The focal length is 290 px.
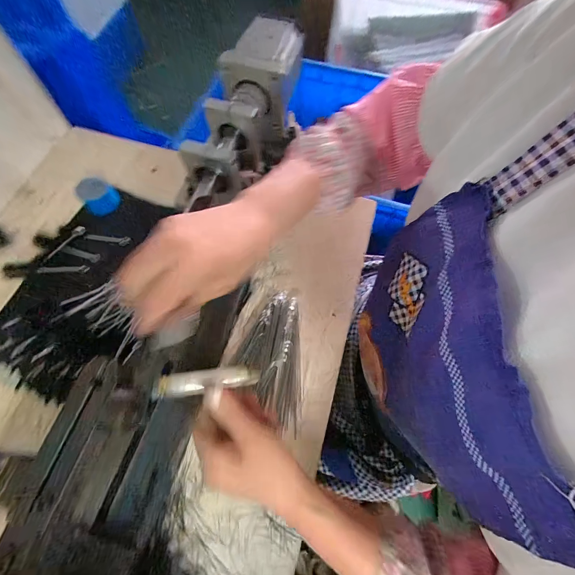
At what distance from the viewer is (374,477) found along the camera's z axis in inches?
15.81

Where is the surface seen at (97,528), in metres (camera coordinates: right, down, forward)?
(-0.190, 0.241, 0.291)

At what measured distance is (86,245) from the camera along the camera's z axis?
1.472 feet

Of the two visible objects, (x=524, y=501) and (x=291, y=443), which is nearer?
(x=524, y=501)

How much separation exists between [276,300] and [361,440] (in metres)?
0.23

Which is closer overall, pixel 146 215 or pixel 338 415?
pixel 338 415

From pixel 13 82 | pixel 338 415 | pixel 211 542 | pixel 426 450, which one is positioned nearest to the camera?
pixel 426 450

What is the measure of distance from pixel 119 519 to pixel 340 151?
440 millimetres

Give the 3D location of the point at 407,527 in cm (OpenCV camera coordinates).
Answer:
(11.0, 22.0, 26.7)

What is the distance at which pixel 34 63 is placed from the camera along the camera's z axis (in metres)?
0.46

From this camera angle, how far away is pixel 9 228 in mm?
467

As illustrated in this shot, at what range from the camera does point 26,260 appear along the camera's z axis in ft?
1.39

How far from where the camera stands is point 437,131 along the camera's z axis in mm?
247

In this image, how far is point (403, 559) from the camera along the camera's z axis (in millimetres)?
235

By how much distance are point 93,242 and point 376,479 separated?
0.54 m

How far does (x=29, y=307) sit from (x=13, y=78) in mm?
369

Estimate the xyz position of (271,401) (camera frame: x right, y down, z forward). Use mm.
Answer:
(-20, 149, 380)

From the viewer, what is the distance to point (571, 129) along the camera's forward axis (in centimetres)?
16.2

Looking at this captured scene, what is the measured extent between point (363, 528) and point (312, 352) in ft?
0.65

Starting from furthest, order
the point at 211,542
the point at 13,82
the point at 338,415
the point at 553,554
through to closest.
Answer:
the point at 13,82 → the point at 338,415 → the point at 211,542 → the point at 553,554

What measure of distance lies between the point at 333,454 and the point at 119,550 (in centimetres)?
26.9

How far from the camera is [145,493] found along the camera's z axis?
321 millimetres

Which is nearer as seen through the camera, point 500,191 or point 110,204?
point 500,191
